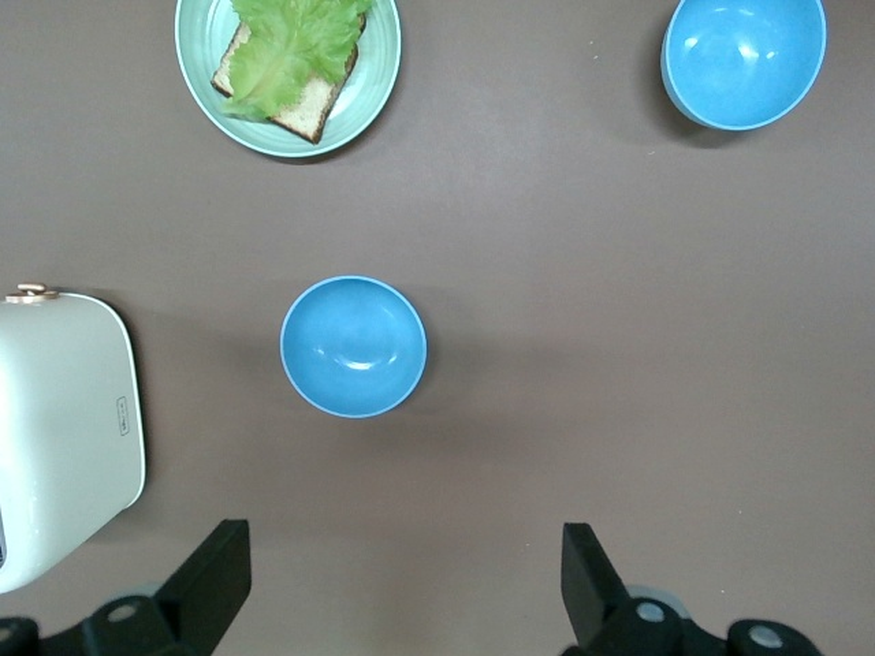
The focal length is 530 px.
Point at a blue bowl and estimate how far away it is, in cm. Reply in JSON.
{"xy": [350, 335], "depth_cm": 53.3}
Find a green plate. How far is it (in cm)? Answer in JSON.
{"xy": [205, 21], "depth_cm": 47.5}
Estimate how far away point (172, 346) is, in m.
0.544
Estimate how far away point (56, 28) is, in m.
0.487
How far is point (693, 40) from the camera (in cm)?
47.9
